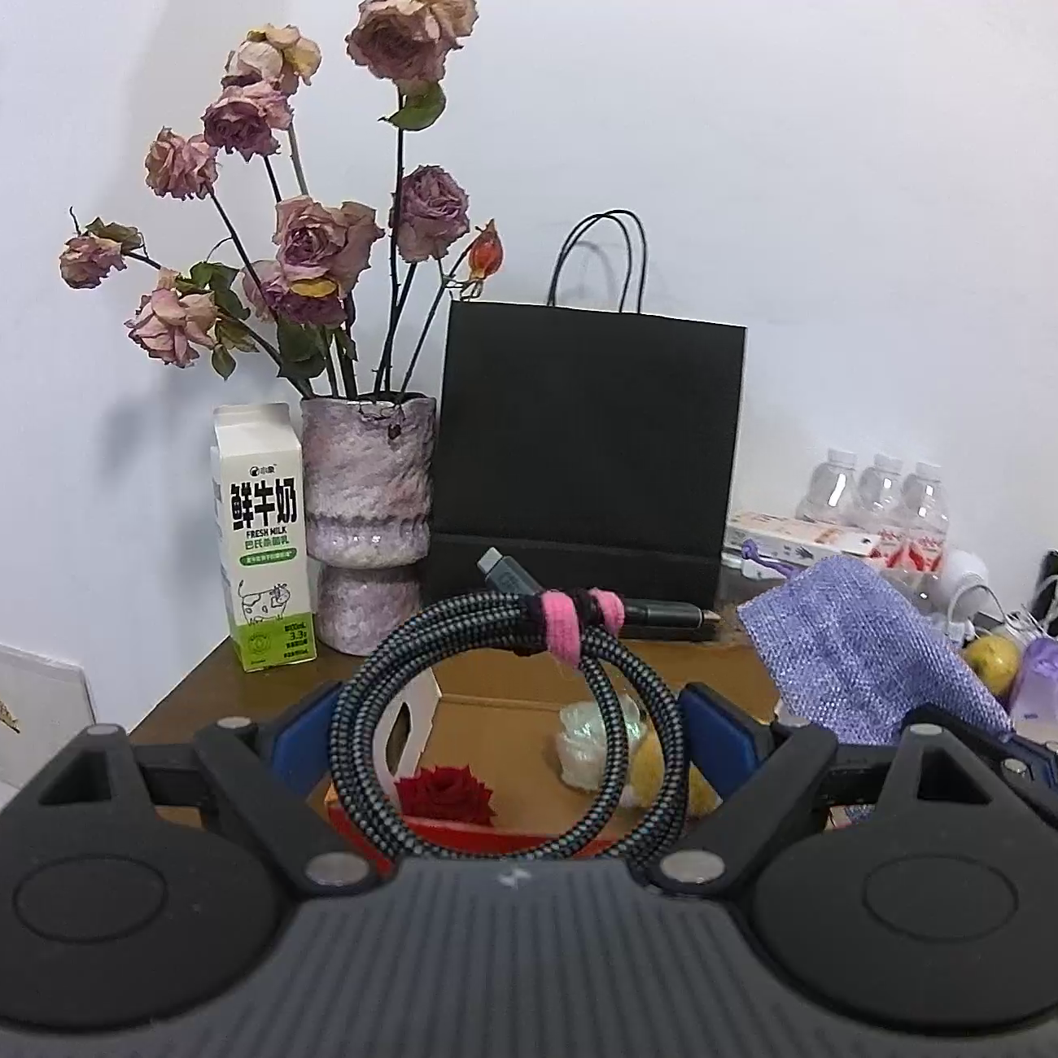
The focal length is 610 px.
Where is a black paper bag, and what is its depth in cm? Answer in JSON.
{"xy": [586, 448], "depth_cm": 50.4}
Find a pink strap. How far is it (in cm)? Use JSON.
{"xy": [561, 623], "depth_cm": 15.6}
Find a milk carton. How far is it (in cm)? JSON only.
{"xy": [266, 542], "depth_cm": 49.3}
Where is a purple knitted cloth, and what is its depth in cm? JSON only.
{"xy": [863, 652], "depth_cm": 17.3}
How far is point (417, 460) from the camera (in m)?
0.53
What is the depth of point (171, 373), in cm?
61.2
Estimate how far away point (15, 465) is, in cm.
65.1
